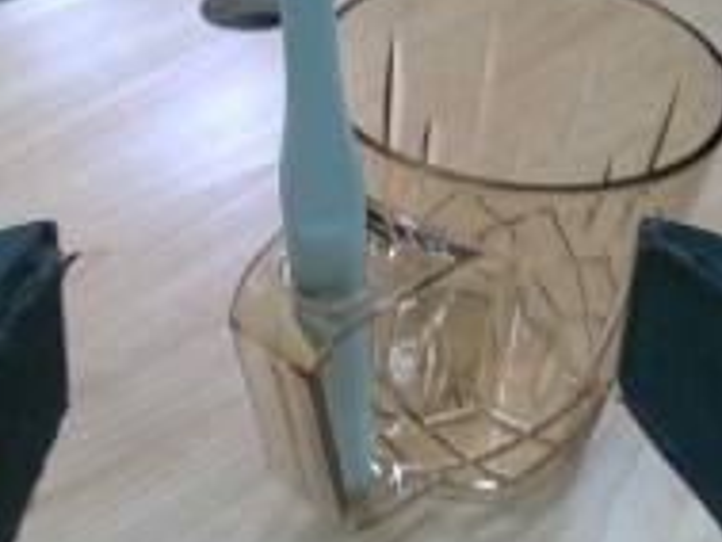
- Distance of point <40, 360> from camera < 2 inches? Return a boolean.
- False
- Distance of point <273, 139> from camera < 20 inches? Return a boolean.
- True
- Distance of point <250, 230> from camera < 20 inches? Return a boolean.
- True
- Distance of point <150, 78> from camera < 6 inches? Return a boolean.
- False
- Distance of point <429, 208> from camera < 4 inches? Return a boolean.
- False
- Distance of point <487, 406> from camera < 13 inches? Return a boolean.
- True
